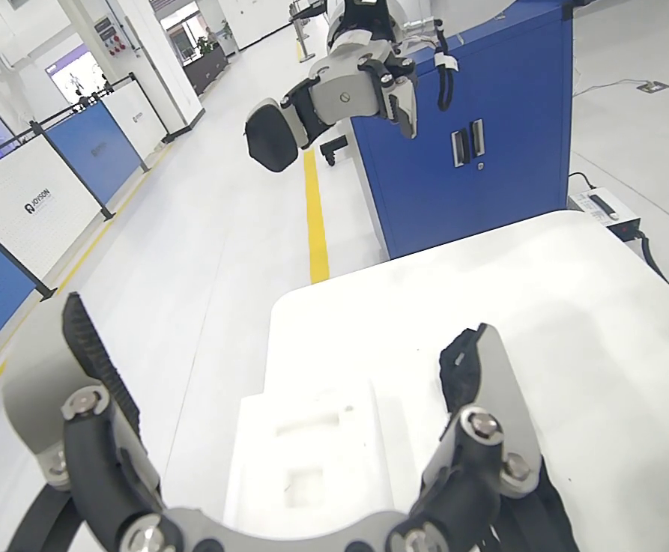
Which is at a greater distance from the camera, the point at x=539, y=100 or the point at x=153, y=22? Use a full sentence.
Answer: Of the point at x=539, y=100 and the point at x=153, y=22, the more remote from the camera is the point at x=153, y=22.
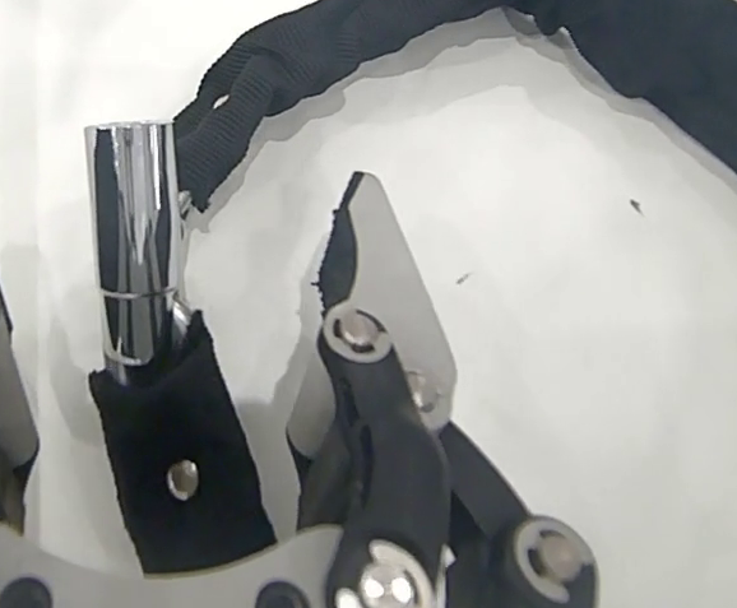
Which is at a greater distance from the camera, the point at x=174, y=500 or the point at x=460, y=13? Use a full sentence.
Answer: Of the point at x=174, y=500 and the point at x=460, y=13, the more remote from the camera is the point at x=460, y=13.
